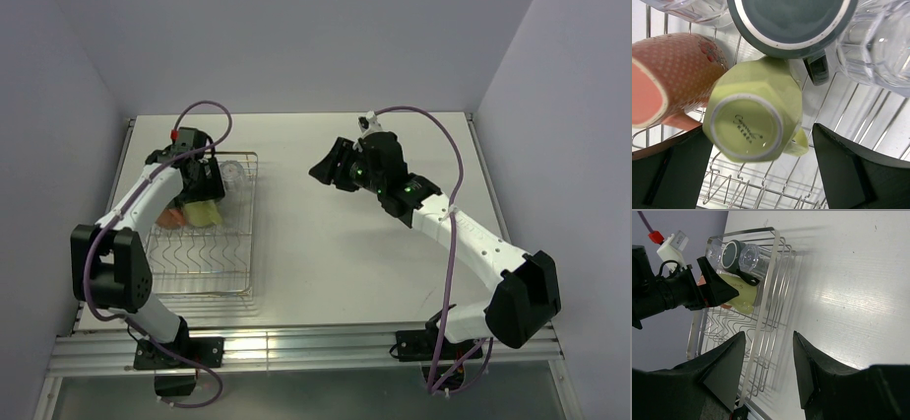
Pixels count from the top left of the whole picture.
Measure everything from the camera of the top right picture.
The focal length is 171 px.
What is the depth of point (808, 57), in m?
0.122
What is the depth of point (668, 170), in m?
0.081
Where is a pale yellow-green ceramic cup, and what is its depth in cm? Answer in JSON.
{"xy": [753, 117], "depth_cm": 10.3}
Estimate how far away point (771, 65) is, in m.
0.122
